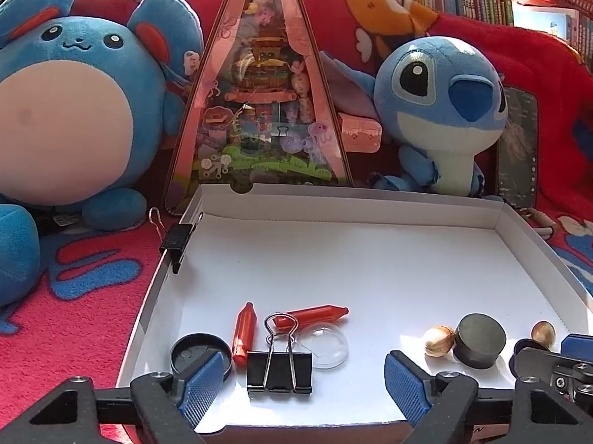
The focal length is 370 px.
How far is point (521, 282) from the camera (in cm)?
28.2
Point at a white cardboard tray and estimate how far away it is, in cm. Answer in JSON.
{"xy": [411, 262], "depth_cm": 29.2}
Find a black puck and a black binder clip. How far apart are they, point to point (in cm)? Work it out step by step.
Black puck: at (479, 344), depth ≈ 20.0 cm
Black binder clip: at (274, 371), depth ≈ 18.1 cm
Difference across the image ≈ 12.1 cm
Depth difference = 20.0 − 18.1 = 1.9 cm
Distance = √(difference across the image² + depth difference²) = √(12.1² + 1.9²) = 12.2 cm
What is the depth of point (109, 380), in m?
0.18
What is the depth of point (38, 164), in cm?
23.3
